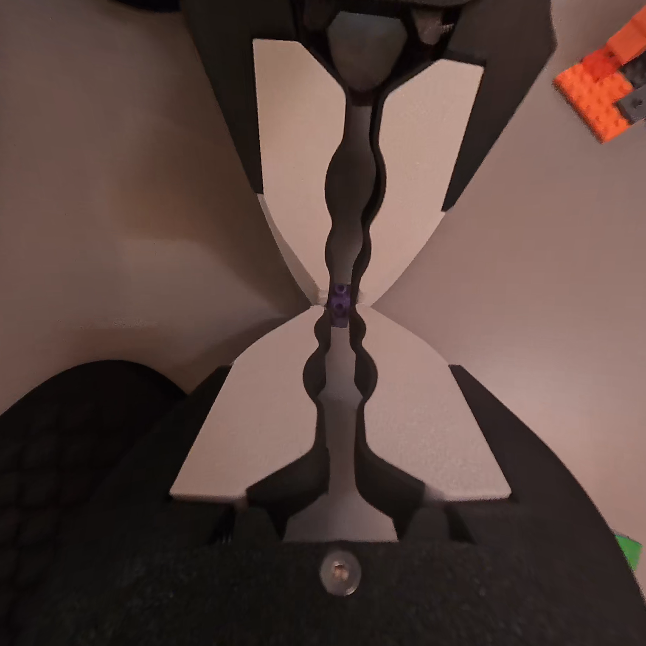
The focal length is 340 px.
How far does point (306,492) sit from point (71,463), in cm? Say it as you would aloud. fourteen centimetres
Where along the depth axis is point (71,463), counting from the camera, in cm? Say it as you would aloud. sixteen centimetres
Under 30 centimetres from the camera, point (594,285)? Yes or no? yes
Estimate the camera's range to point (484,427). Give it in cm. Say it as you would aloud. seven centimetres
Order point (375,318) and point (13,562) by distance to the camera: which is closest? point (375,318)
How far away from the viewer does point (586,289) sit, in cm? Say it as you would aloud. eighteen centimetres
